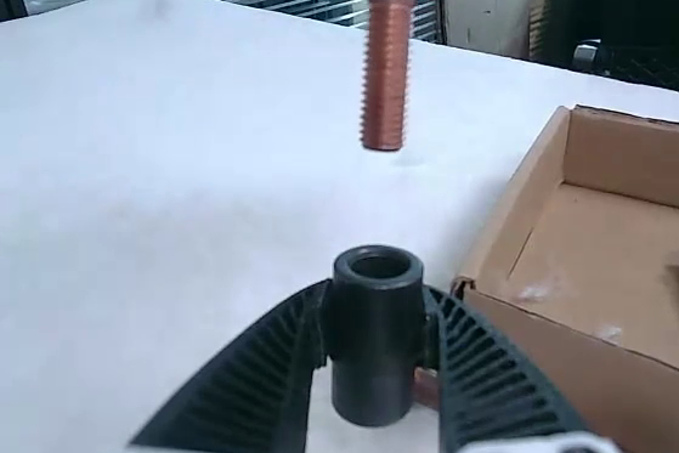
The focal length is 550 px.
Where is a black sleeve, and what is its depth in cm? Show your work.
Position in the image: (374, 340)
Endpoints: (370, 246), (378, 427)
Apparent size = sqrt((378 - 370)**2 + (427 - 246)**2) = 181 px
Physical size ~ 4.0 cm
Depth = focal length * physical size / apparent size = 550 * 4.0 / 181 = 12.2 cm
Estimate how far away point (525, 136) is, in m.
0.33
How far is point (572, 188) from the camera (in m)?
0.27
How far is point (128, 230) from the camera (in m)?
0.24
